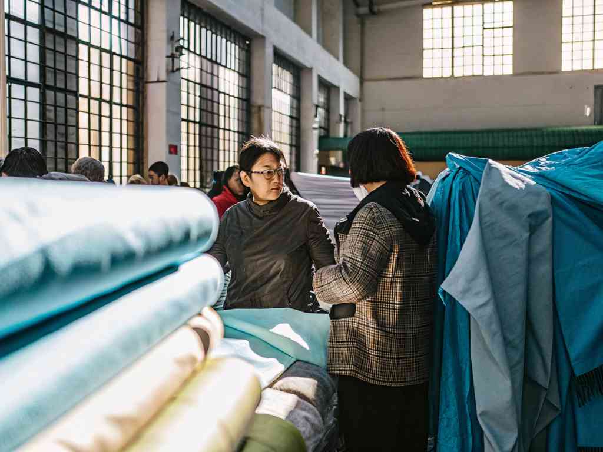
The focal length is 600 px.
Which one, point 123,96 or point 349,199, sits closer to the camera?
point 349,199

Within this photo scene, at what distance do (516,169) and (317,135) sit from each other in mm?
19460

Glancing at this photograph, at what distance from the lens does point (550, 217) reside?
197 cm

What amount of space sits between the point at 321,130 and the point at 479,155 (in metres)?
6.08

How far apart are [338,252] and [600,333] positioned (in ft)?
2.95

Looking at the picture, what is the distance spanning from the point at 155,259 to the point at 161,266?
0.07m

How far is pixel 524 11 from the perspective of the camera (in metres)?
24.6

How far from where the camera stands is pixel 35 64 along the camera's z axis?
8625 mm

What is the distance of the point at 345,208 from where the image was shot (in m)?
4.93

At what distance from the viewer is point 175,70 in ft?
37.4

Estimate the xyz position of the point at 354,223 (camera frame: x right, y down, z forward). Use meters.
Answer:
(0.18, -0.01, 2.08)

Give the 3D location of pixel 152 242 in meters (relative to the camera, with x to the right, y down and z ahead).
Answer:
(-0.20, 0.02, 0.80)

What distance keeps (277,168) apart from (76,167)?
258cm

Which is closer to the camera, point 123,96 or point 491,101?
point 123,96

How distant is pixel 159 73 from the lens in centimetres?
1130

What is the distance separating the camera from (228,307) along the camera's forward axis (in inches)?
106

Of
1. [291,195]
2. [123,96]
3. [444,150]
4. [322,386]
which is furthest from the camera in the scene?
[444,150]

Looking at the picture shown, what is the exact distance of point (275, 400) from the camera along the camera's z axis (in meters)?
1.38

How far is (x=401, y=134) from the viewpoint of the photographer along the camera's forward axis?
25328 millimetres

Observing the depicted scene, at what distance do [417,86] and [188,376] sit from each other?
26.2 m

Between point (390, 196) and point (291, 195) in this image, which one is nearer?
point (390, 196)

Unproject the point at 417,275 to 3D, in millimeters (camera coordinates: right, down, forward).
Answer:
(402, 171, 2100)

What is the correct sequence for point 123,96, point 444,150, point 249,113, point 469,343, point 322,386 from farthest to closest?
point 444,150
point 249,113
point 123,96
point 469,343
point 322,386
